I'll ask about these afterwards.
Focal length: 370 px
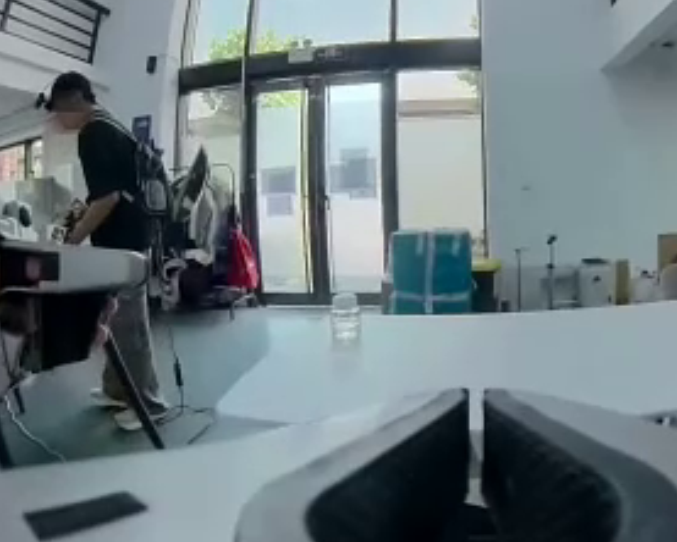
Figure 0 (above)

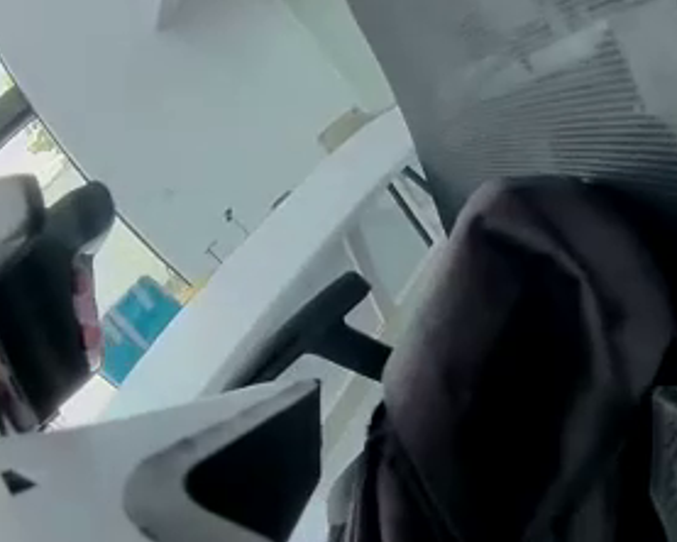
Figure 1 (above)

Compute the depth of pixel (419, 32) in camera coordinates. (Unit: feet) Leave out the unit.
1.0
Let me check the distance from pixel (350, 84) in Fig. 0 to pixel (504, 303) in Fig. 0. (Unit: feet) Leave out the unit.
8.9
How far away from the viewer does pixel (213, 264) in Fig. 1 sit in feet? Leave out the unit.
10.4
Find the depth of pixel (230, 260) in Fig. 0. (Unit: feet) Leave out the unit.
13.3
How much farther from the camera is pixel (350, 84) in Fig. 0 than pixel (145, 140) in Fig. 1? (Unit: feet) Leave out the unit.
2.3
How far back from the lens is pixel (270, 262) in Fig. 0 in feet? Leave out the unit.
14.0
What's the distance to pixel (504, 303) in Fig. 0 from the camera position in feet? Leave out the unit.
10.3
